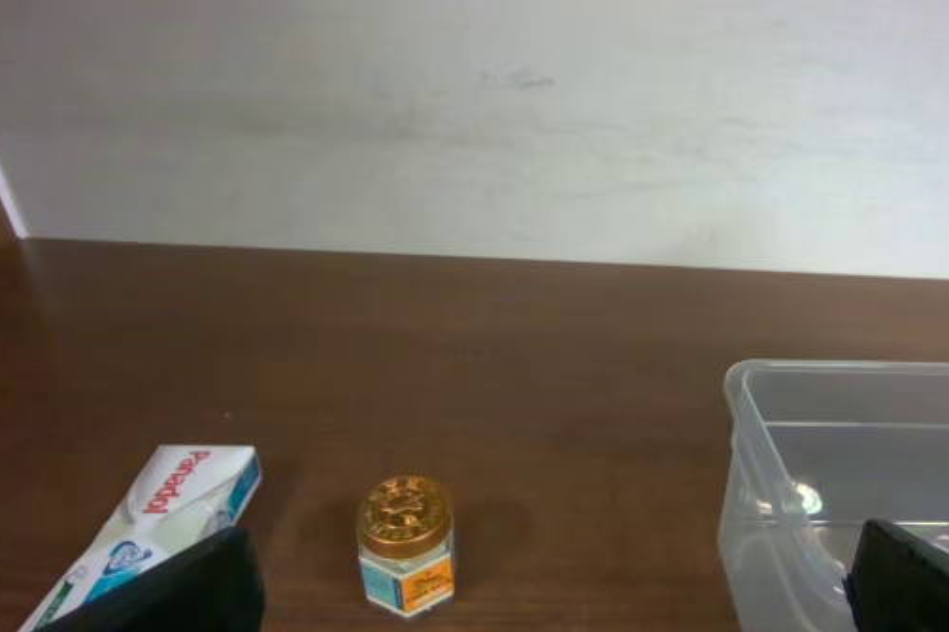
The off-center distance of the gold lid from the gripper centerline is 67 mm to the left.
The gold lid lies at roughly 262 mm from the camera.
